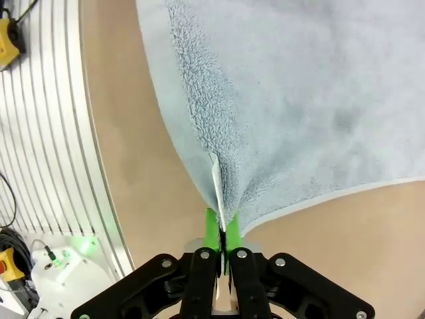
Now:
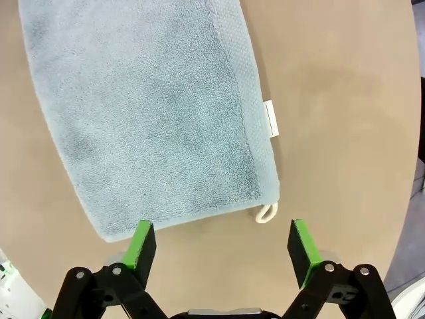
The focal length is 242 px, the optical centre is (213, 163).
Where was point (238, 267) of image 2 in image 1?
[401, 237]
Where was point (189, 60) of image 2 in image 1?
out of view
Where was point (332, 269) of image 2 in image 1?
on the gripper
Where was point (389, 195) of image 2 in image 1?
out of view
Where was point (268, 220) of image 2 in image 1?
out of view
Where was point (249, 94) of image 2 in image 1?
out of view
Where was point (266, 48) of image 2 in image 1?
out of view
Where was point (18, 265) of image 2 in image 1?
[145, 251]
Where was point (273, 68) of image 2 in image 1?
out of view
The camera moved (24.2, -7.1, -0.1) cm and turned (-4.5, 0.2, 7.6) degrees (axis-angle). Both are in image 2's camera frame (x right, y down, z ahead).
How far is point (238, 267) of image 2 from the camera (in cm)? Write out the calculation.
Same point in image 1: (401, 237)
Lens distortion: too large to triangulate
Depth ≈ 26.0 cm
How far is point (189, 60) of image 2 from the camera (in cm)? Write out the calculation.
Same point in image 1: out of view, so can't triangulate
Depth ≈ 17.3 cm
